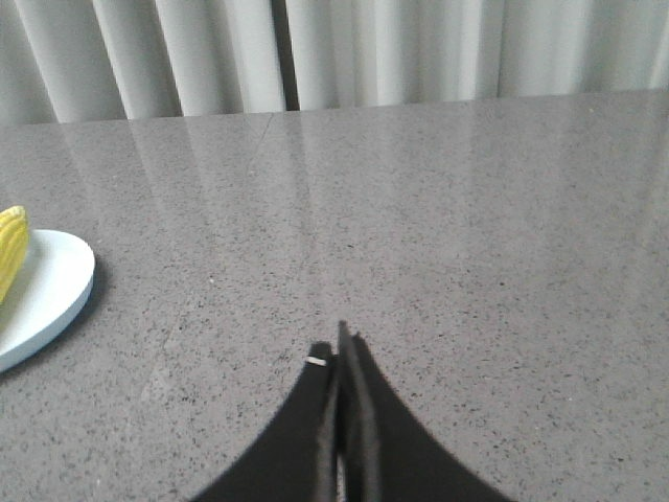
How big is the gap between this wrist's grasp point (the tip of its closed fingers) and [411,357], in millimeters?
219

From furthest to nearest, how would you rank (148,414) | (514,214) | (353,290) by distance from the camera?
(514,214) → (353,290) → (148,414)

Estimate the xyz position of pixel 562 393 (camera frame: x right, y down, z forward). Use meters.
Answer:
(0.131, 0.088, 0.294)

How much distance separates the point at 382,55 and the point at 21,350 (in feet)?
1.852

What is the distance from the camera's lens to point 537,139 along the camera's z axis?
598 millimetres

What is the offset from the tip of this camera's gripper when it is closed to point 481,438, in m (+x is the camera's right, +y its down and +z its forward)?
(0.076, 0.074, 0.158)

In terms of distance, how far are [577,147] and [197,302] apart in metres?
0.439

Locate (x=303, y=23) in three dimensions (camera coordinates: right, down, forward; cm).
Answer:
(-3.7, -29.0, 69.7)

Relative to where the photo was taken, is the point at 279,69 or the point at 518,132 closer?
the point at 518,132

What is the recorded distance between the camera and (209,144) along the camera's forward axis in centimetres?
66.5

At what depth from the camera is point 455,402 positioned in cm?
29.5

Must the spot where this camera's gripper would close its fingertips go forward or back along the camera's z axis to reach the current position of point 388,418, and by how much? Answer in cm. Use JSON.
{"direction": "back", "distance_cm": 3.6}

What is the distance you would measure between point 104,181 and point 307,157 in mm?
234

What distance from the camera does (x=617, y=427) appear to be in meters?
0.273

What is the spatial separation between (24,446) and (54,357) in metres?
0.072

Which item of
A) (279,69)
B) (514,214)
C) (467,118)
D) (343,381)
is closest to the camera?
(343,381)

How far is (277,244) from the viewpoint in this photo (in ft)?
1.478

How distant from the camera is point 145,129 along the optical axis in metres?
0.735

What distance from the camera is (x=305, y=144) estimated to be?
2.103 feet

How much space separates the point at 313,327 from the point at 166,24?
1.762 feet

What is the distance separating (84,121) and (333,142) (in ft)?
1.352

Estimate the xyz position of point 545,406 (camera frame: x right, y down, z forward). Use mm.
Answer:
(119, 93, 288)

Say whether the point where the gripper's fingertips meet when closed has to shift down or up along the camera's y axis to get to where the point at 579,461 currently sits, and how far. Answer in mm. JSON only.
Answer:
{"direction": "down", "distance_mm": 79}

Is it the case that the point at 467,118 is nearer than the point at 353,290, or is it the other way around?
the point at 353,290

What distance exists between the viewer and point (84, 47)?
74.1 centimetres

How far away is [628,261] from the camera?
1.283 feet

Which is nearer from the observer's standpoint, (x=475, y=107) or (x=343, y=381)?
(x=343, y=381)
